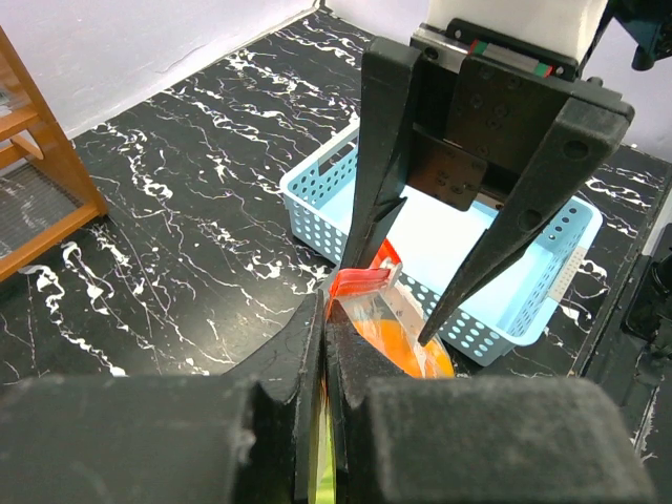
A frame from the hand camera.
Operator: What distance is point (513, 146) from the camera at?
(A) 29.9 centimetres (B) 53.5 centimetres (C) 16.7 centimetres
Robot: (C)
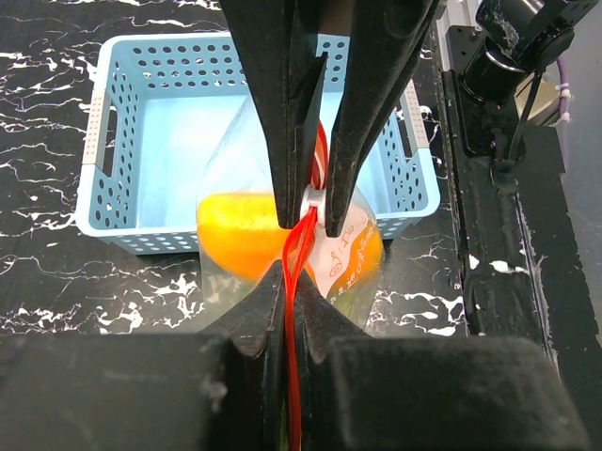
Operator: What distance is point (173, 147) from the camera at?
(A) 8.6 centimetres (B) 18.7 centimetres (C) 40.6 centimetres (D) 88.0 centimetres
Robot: (C)
